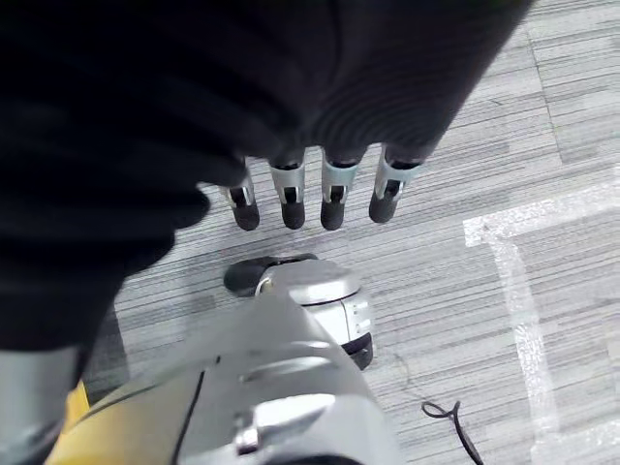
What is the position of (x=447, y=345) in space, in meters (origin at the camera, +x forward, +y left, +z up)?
(0.583, -0.288, -0.186)

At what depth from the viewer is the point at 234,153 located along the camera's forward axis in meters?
0.080

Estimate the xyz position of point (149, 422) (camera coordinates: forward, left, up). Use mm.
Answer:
(124, 59, -71)

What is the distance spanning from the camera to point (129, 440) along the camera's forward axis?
0.116 metres

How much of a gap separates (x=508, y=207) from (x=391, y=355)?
1.150 ft

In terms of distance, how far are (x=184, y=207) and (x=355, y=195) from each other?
52.4 cm

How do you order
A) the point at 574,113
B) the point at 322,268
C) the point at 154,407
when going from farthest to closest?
the point at 574,113
the point at 322,268
the point at 154,407

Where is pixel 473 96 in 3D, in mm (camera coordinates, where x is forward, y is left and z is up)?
(572, -331, 281)

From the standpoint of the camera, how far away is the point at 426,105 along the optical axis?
8.2cm

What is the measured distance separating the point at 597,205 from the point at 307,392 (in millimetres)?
717

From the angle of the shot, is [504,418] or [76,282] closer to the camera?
[76,282]

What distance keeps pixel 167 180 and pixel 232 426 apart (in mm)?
83

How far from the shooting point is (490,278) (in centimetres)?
57.5

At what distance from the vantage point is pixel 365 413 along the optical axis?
12.2 cm

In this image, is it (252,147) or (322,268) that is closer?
(252,147)

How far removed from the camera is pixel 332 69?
65mm

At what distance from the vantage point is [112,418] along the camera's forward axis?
131 millimetres

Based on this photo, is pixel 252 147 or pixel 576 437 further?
pixel 576 437

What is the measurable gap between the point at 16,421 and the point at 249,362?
0.085 meters

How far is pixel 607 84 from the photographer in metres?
0.552

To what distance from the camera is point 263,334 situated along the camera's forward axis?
18.4 centimetres

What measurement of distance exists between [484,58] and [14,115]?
4.31 inches

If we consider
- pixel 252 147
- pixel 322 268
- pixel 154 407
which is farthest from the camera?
pixel 322 268
